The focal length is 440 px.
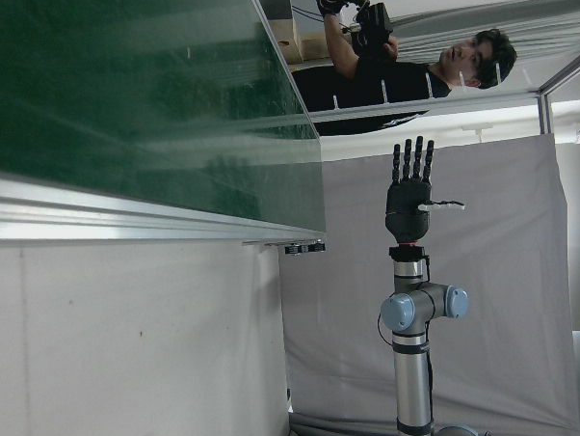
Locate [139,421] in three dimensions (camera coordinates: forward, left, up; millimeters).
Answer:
(575, 194, -261)

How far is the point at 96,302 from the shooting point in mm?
505

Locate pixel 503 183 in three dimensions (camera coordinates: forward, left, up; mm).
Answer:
(1417, -684, 110)

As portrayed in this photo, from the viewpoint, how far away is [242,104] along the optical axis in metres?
0.415

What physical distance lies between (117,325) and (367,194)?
1.105m

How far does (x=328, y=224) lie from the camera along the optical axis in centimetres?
152.8

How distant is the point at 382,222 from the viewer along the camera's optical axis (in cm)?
150.4

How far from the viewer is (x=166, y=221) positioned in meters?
0.236

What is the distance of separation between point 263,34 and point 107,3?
0.391 m

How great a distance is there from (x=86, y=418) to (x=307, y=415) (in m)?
1.173

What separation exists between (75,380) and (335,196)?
1162mm

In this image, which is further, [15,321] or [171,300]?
[171,300]

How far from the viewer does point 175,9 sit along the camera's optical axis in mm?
267

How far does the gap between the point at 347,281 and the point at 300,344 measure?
0.272m

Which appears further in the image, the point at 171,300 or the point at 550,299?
the point at 550,299

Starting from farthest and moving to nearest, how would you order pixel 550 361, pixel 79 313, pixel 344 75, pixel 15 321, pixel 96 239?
pixel 344 75, pixel 550 361, pixel 79 313, pixel 15 321, pixel 96 239

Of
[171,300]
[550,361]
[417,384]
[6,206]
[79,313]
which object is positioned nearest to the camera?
[6,206]

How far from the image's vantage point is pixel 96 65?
0.592 ft

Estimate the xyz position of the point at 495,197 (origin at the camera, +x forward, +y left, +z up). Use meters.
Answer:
(1.418, -0.660, 0.066)

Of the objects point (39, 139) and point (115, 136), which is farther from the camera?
point (115, 136)

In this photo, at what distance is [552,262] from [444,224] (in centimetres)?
34.4

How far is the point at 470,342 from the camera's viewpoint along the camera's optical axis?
1.395 meters

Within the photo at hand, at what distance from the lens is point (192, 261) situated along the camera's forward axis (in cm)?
78.5
